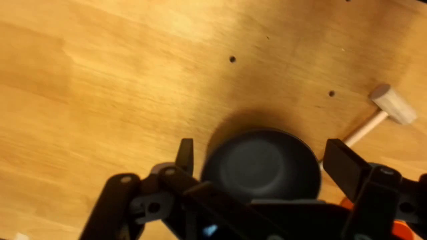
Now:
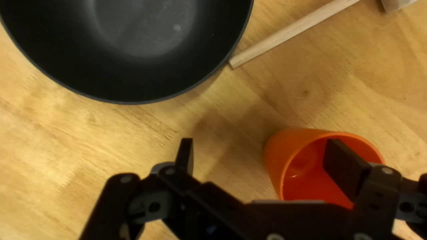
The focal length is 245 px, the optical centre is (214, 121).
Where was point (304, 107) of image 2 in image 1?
hidden
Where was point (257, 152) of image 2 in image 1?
hidden
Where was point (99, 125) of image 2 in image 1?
hidden
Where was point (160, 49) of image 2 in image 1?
[269, 185]
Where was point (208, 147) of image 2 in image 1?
hidden
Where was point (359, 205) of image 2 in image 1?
on the gripper
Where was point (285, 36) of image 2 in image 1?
hidden
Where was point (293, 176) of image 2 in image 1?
hidden
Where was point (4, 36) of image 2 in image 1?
hidden
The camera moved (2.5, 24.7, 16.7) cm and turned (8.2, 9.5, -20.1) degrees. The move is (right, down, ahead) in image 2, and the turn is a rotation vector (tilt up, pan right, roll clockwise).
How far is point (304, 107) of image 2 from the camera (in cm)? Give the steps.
Match in image 1: hidden, so can't triangulate
Depth: about 25.1 cm
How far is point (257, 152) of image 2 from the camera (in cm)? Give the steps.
Match in image 1: hidden, so can't triangulate
Depth: about 25.5 cm
